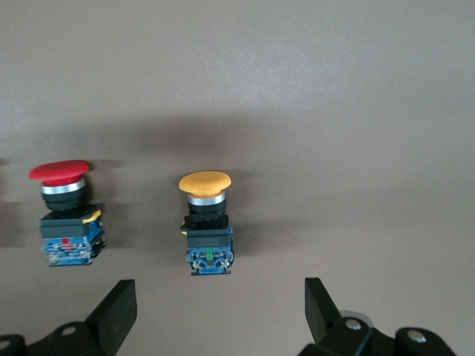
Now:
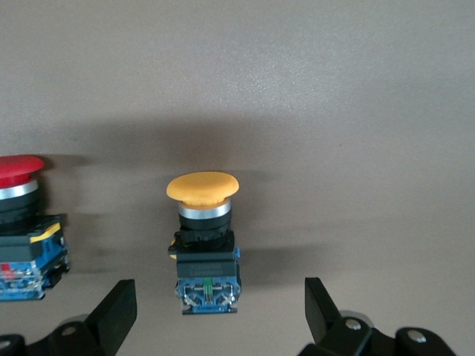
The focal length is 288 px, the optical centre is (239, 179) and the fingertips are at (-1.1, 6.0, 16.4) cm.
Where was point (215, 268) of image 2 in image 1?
[214, 241]
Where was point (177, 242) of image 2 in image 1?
[187, 223]
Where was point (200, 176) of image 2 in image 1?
[203, 174]
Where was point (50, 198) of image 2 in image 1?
[92, 192]
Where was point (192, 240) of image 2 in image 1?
[198, 220]
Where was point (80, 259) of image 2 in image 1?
[114, 237]
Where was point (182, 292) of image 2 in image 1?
[191, 259]
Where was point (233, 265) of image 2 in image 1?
[227, 239]
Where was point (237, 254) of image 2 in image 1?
[230, 231]
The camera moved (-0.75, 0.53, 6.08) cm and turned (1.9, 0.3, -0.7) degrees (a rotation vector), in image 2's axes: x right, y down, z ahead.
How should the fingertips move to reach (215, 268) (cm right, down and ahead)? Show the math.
In image 1: (214, 241)
Lens distortion: small
With the camera's turn undone = (214, 241) rotated by (-1.9, -0.3, 0.7) degrees = (211, 251)
Disparity in y = 251 - 268 = -17 px
Pixels from centre = 251 - 179 = 72 px
Depth = (focal length * move down - pixels from centre * move ahead) / disparity = (288 * 0.53 - 72 * 6.08) / (-17) = (152.64 - 437.76) / (-17) = -285.12 / (-17) = 16.8 cm
Right of the camera = (x - centre x) * depth / focal length = (215 - 239) * 16.8 / 288 = -1.4 cm
Down from the camera = (y - centre y) * depth / focal length = (268 - 179) * 16.8 / 288 = 5.2 cm
Offset = (right, down, depth) - fingertips = (-1.4, 5.2, 16.8) - (-1.1, 6.0, 16.4) = (-0.3, -0.8, 0.4) cm
If I closed now, would that point be between the fingertips? maybe
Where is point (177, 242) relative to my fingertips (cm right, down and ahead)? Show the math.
In image 1: (187, 223)
Lens distortion: small
With the camera's turn undone = (187, 223) rotated by (-1.9, -0.3, 0.7) degrees = (185, 232)
Disparity in y = 232 - 242 = -10 px
Pixels from centre = 232 - 179 = 53 px
Depth = (focal length * move down - pixels from centre * move ahead) / disparity = (288 * 0.53 - 53 * 6.08) / (-10) = (152.64 - 322.24) / (-10) = -169.6 / (-10) = 17.0 cm
Right of the camera = (x - centre x) * depth / focal length = (177 - 239) * 17.0 / 288 = -3.7 cm
Down from the camera = (y - centre y) * depth / focal length = (242 - 179) * 17.0 / 288 = 3.7 cm
Offset = (right, down, depth) - fingertips = (-3.7, 3.7, 17.0) - (-1.1, 6.0, 16.4) = (-2.6, -2.3, 0.6) cm
If I closed now, would that point be between the fingertips? no
